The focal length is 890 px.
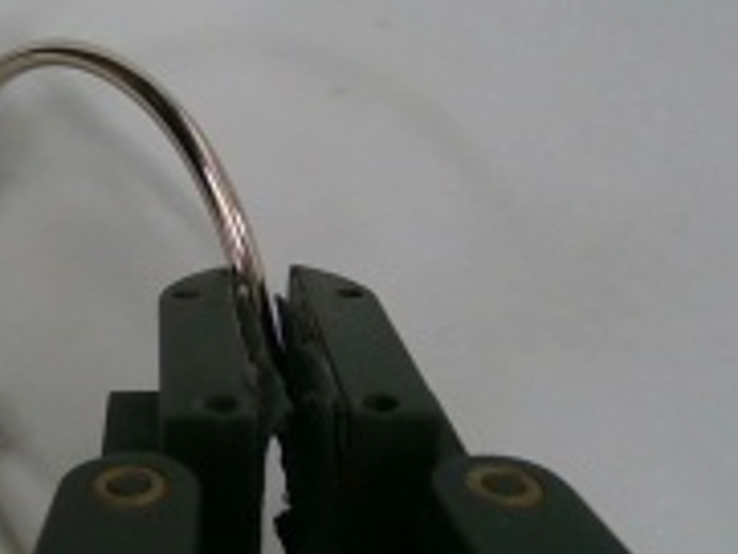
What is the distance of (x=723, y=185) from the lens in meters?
0.164

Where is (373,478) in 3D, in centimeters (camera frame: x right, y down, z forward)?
(0.0, 1.7, 7.7)

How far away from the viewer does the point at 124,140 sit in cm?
15.6

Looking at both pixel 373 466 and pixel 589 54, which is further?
pixel 589 54

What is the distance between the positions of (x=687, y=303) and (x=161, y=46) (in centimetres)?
10.2

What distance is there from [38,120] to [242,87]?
38 mm

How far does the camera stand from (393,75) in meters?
0.158

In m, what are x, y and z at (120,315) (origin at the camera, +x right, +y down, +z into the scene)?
(-0.046, 0.007, 0.160)

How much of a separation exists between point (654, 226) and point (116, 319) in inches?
3.77

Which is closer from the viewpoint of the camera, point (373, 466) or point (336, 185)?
point (373, 466)

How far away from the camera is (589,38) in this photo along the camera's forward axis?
6.26 inches

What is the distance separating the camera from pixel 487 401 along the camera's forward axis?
0.546 feet

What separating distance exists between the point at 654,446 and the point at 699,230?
39 mm

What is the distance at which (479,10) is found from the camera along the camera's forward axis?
0.515ft

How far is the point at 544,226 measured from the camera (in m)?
0.163

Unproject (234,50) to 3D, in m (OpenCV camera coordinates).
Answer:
(-0.024, -0.040, 0.155)

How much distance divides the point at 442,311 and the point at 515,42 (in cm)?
4.8

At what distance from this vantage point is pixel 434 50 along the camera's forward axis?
0.517ft

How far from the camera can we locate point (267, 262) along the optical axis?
0.526 ft

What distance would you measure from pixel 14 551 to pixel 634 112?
140 mm
